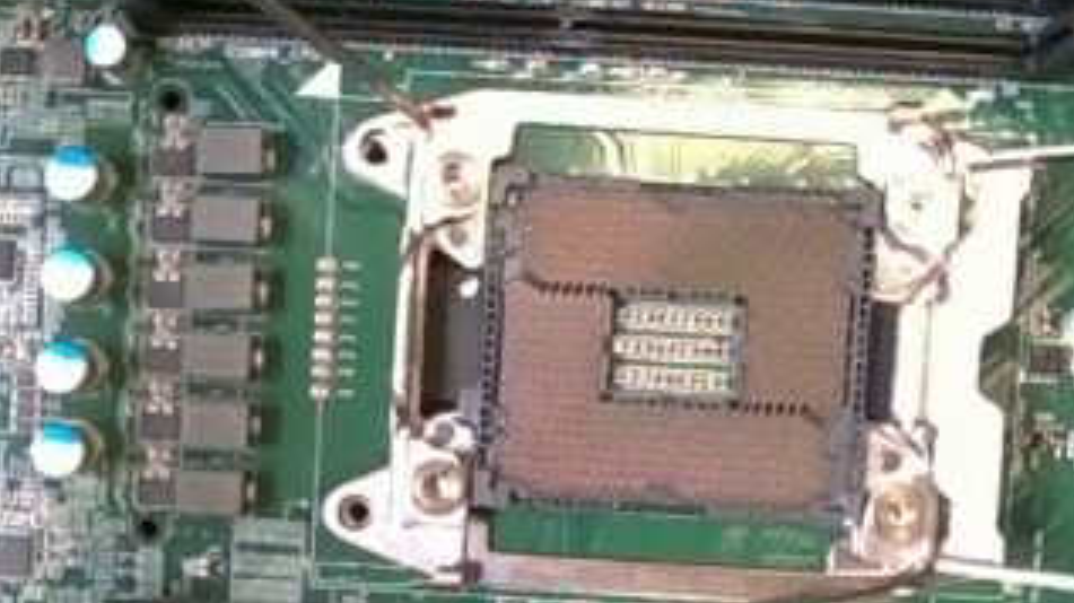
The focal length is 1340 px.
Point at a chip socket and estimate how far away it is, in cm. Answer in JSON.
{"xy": [675, 340], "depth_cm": 20.7}
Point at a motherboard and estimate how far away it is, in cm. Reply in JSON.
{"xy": [835, 435], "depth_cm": 20.4}
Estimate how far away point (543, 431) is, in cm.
20.6
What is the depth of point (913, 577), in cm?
20.2
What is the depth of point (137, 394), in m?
0.21
